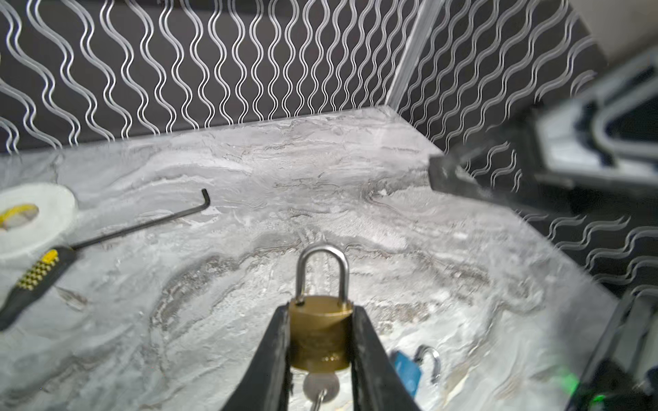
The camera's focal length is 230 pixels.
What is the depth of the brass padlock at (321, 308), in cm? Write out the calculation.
Actual size ≈ 2.5 cm
Opposite edges: (289, 308), (353, 308)
Apparent size = 353 − 289 = 64 px
Distance from the camera = focal length × actual size ÷ apparent size = 230 × 2.5 ÷ 64 = 9.0 cm
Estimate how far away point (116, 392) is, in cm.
24.1
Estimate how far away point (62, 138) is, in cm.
44.7
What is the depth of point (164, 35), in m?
0.431
